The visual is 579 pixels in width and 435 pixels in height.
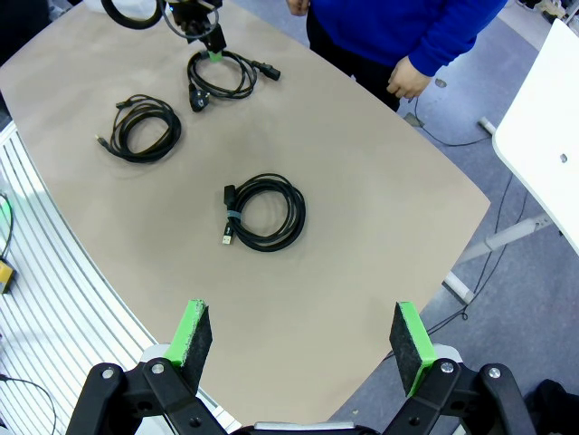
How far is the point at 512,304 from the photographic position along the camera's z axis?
143.3cm

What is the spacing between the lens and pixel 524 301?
144.1cm

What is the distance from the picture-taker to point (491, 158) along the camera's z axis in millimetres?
1688

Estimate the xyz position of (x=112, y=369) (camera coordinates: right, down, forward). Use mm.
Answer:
(-57, 46, 87)

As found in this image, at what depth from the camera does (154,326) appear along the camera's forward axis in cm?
46.4

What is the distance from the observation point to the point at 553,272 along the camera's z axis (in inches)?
59.23

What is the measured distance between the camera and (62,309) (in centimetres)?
58.5

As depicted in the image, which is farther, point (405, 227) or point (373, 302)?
point (405, 227)

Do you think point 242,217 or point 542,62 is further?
point 542,62

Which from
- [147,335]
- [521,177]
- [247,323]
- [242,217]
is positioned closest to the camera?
[247,323]

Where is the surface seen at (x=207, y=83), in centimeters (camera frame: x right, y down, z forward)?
(-16.2, -27.6, 59.0)

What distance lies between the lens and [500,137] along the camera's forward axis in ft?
2.127

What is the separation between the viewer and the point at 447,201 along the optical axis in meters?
0.567

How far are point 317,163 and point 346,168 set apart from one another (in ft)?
0.171

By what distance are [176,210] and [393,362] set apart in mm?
1250

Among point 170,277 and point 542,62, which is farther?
point 542,62

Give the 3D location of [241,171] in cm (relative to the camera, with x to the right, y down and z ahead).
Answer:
(-8.4, -9.0, 55.0)

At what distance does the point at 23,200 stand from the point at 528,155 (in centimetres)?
127.8

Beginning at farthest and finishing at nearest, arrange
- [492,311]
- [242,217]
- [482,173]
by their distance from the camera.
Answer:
[482,173] > [492,311] > [242,217]

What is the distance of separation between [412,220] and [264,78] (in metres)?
0.398

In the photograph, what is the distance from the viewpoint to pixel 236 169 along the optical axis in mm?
551

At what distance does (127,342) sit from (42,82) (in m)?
0.657

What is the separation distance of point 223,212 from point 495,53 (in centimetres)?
265.9
